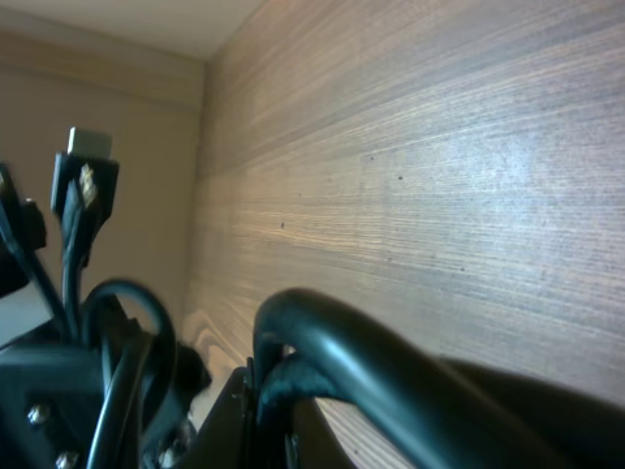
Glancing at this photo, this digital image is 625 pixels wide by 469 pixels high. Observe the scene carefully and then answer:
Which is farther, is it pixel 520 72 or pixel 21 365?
pixel 520 72

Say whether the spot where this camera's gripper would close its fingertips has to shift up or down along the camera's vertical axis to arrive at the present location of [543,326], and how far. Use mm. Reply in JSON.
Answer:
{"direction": "down", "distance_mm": 22}

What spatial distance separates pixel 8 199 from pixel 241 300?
53.9 centimetres

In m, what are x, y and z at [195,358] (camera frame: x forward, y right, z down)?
(0.139, -0.039, 0.042)

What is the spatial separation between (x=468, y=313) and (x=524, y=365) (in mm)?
50

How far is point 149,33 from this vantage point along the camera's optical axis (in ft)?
2.677

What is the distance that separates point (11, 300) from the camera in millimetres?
160

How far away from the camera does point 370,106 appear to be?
43.3cm

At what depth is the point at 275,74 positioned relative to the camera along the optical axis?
0.631 m

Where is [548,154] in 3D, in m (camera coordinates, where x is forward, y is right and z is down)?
(0.279, 0.147, -0.050)

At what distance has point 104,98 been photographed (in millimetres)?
849

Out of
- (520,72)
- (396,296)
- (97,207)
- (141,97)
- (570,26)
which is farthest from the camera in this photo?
(141,97)

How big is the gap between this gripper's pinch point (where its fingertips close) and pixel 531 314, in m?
0.237

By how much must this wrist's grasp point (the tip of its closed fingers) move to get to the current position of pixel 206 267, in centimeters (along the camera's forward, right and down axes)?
(75.3, -20.8, 3.3)

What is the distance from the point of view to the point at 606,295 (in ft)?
0.808

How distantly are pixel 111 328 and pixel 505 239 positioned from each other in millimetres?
256

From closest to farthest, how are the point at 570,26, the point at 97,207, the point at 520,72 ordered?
the point at 97,207, the point at 570,26, the point at 520,72

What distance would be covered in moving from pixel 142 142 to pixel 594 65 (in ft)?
2.751

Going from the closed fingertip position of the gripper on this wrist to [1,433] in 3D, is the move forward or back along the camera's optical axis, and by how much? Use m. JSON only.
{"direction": "forward", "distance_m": 0.049}

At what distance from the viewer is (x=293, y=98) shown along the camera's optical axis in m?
0.575

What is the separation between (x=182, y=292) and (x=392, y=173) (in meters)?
0.712

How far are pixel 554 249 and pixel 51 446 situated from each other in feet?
0.921

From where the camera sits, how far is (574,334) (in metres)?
0.258

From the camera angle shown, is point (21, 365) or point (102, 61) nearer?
point (21, 365)

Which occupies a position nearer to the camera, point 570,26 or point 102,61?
point 570,26

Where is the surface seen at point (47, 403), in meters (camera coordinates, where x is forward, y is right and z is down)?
(0.142, -0.095, 0.061)

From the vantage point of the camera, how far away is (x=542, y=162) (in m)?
0.281
